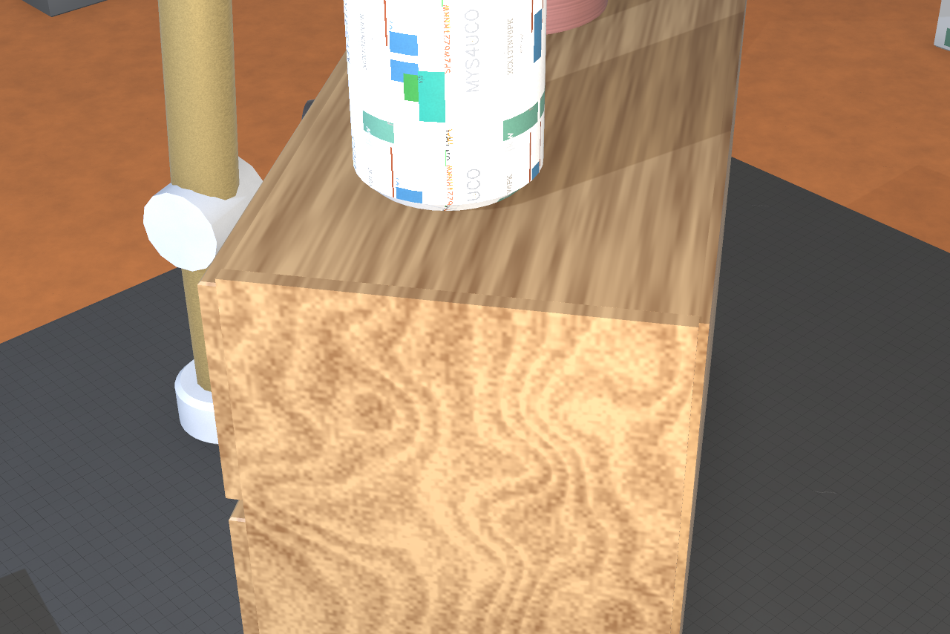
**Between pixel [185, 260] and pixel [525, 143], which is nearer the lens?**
Pixel [525, 143].

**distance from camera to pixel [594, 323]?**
508 millimeters.

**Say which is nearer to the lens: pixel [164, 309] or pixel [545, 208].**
Pixel [545, 208].

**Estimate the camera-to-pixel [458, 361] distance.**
529 millimeters.

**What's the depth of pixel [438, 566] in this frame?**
586 millimeters.

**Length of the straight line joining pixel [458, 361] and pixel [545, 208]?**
77 millimeters.

